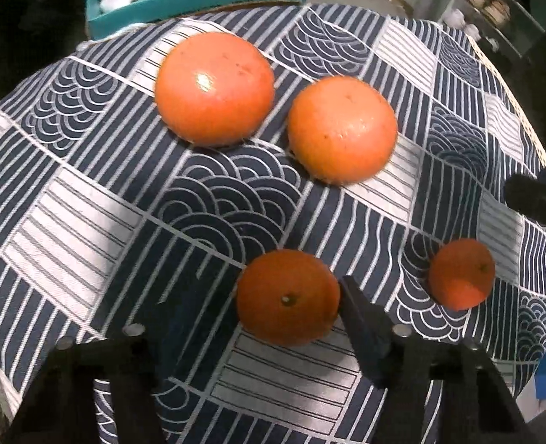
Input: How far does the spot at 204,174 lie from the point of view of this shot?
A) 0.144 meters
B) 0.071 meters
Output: A)
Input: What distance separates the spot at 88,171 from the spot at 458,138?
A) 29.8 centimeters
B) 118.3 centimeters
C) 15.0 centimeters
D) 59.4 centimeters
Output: A)
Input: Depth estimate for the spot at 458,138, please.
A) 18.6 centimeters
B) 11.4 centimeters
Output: A)
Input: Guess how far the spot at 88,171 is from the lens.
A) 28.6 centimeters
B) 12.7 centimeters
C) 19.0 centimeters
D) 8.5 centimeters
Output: B)
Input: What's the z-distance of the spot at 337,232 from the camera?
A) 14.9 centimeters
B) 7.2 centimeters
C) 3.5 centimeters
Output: A)
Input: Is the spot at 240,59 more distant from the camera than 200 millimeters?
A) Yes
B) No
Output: B)
